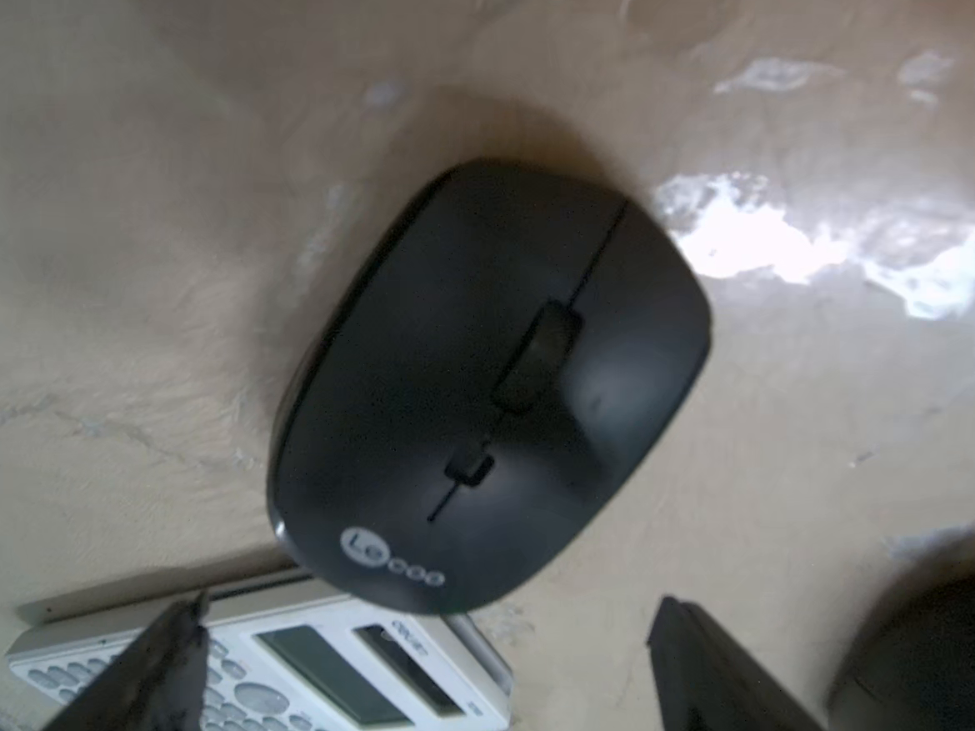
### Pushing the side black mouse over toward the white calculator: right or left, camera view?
left

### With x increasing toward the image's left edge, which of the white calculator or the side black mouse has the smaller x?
the side black mouse

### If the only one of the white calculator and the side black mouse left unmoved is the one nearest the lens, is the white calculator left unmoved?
no

